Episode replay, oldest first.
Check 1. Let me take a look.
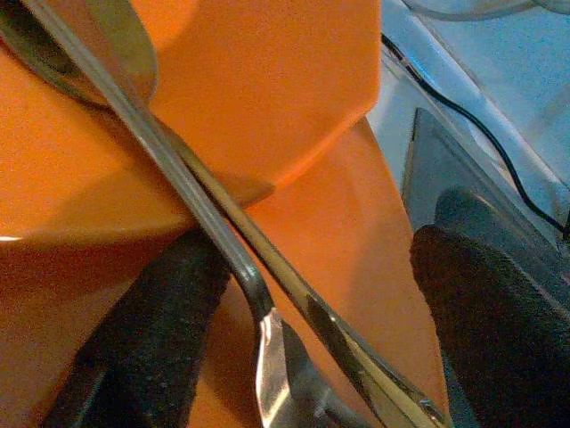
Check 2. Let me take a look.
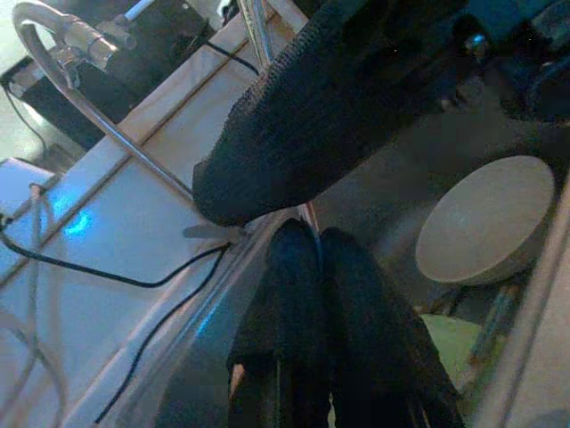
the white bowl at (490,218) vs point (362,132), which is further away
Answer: white bowl at (490,218)
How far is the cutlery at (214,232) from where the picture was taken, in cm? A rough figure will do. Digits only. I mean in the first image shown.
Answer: 8
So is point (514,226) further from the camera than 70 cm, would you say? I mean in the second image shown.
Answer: No.
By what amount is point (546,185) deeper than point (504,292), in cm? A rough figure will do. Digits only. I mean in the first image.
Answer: 33
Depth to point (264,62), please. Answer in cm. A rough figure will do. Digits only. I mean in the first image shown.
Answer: 13
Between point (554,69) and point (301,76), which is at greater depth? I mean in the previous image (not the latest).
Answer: point (554,69)
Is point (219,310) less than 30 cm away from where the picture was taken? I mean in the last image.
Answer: No.
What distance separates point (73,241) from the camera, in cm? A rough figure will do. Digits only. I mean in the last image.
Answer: 45
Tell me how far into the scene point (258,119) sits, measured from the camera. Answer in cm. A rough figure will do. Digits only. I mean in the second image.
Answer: 7
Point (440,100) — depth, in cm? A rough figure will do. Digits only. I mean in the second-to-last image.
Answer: 38
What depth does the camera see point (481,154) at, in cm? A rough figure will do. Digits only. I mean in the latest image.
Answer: 44
